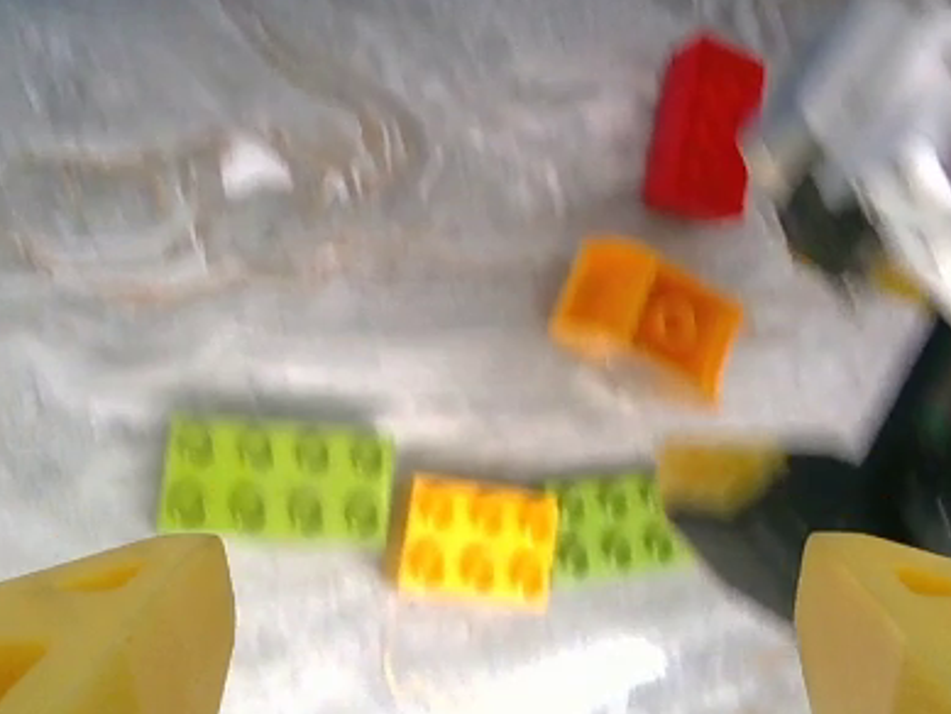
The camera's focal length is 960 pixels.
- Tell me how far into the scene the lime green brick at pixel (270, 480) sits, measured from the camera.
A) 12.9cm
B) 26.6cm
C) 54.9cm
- B)
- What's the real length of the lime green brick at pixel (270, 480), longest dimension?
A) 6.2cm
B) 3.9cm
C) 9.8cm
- A)
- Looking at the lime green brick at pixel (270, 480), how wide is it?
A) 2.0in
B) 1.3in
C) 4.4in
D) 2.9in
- B)
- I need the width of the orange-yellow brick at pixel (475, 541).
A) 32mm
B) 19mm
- A)
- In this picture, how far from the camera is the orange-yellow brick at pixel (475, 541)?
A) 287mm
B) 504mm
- A)
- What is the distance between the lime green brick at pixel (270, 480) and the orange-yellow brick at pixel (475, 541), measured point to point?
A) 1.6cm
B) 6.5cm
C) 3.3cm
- B)
